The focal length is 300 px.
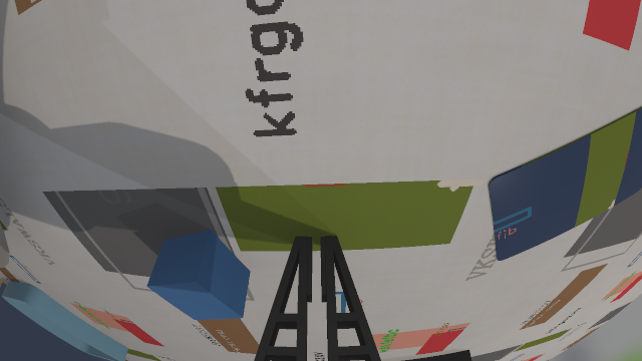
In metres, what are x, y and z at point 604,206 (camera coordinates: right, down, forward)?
(0.124, 0.011, 0.089)

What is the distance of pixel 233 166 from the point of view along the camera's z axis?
0.256ft

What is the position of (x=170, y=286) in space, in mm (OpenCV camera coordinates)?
(-49, 34, 84)

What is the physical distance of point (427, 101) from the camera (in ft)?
0.213

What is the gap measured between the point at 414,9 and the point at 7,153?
14.8 centimetres

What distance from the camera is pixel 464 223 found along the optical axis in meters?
0.094

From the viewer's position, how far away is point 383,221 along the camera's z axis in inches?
3.64

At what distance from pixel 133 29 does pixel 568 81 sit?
10.8 cm

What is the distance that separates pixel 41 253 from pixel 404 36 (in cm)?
20.9

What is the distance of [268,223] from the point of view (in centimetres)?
9.3

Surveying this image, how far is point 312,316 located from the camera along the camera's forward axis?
0.143 m

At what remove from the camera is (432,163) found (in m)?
0.077

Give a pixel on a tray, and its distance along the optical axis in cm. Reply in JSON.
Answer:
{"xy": [62, 320], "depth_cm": 17.8}

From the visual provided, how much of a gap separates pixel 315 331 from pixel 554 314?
0.200m

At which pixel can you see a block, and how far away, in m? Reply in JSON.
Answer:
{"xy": [201, 277], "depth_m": 0.084}

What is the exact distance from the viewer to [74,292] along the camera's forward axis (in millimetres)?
153

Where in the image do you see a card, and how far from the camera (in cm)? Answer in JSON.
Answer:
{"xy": [567, 186], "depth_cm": 8.1}
